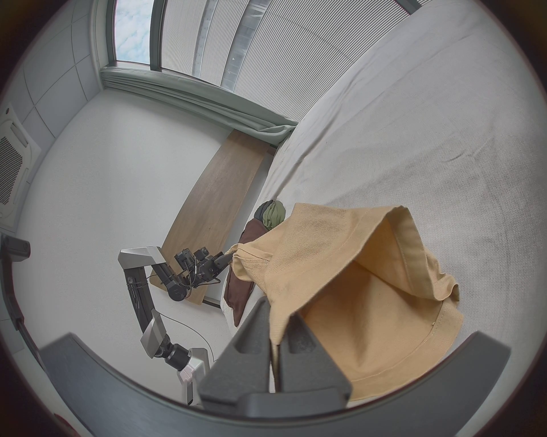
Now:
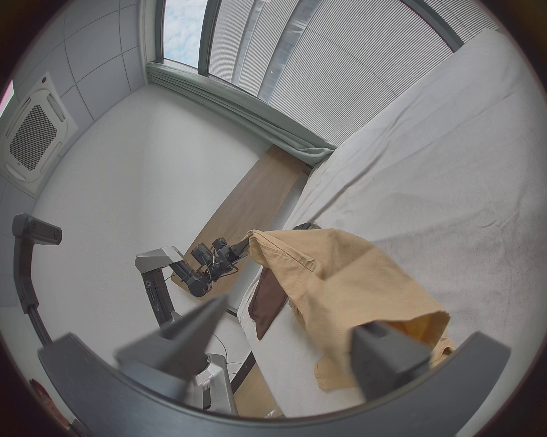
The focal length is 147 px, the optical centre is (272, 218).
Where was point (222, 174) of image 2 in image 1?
[185, 167]
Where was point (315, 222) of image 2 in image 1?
[277, 198]
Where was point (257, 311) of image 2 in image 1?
[231, 298]
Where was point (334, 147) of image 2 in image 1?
[295, 123]
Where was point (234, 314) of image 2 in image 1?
[217, 306]
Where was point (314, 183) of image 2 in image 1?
[278, 161]
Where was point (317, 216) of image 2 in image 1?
[278, 192]
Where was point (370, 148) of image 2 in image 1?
[325, 115]
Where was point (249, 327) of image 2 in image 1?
[229, 316]
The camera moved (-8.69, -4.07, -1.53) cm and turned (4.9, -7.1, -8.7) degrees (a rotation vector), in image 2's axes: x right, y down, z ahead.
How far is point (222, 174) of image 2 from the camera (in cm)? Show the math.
Match in image 1: (185, 167)
Lens distortion: too large to triangulate
Depth ≈ 120.1 cm
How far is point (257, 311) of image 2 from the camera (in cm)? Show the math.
Match in image 1: (231, 298)
Lens distortion: too large to triangulate
Depth ≈ 54.8 cm
